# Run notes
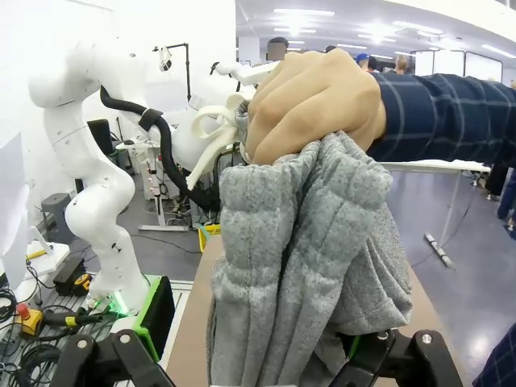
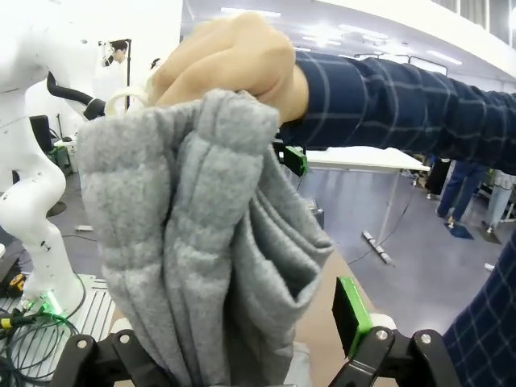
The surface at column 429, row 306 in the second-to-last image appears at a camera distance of 23.1 inches.
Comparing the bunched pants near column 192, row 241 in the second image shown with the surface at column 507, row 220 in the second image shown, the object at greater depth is the surface at column 507, row 220 in the second image shown.
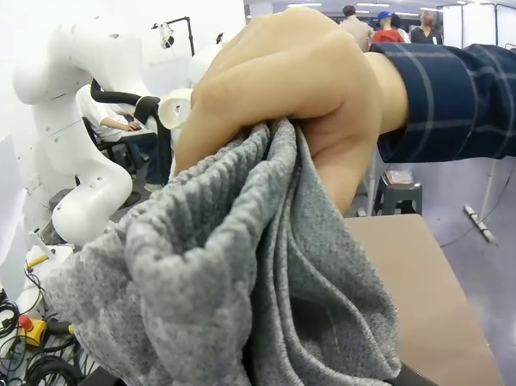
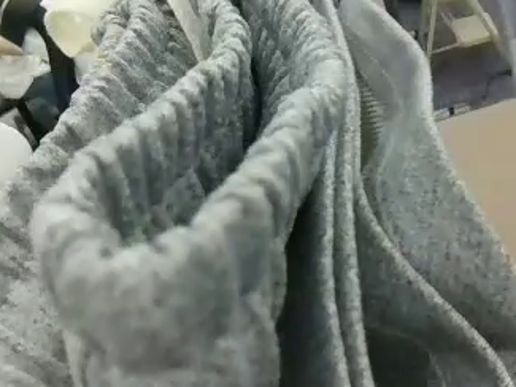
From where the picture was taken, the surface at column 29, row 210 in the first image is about 31.6 inches away.
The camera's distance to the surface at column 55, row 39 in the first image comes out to 89.2 inches.
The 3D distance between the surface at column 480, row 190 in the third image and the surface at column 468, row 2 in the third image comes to 154.3 inches.
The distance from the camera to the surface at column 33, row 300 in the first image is 27.4 inches.
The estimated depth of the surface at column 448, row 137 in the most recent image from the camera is 28.6 inches.
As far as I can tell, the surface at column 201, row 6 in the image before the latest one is 128.4 inches from the camera.
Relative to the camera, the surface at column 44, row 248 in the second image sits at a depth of 22.5 inches.
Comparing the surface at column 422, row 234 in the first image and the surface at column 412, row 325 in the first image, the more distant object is the surface at column 422, row 234 in the first image.
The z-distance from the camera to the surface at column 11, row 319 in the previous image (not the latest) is 26.3 inches.
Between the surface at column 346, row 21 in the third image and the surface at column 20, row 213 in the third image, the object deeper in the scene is the surface at column 346, row 21 in the third image.
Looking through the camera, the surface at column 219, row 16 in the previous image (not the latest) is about 131.7 inches away.
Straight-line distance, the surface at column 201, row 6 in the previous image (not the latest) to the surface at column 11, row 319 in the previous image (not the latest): 145.3 inches.
